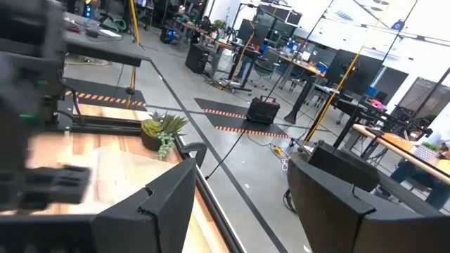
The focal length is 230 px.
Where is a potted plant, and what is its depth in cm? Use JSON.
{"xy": [159, 127], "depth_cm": 69.3}
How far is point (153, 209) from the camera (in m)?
0.060
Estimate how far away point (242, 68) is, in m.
4.924
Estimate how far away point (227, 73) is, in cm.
525.6
